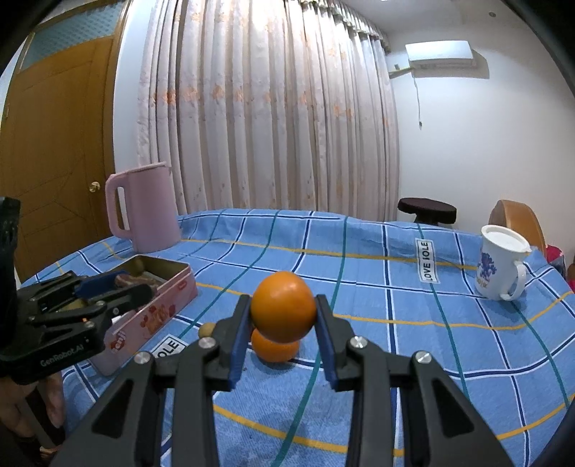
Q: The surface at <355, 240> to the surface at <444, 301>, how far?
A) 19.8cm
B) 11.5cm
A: A)
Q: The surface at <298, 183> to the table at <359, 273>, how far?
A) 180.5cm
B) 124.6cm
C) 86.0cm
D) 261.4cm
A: B)
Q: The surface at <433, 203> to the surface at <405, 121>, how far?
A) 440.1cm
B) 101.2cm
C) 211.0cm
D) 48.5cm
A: B)
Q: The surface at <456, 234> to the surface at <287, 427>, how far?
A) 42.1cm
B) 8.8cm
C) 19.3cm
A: A)
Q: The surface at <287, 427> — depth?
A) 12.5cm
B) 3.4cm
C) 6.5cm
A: A)
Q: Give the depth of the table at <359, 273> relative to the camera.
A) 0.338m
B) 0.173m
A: A)
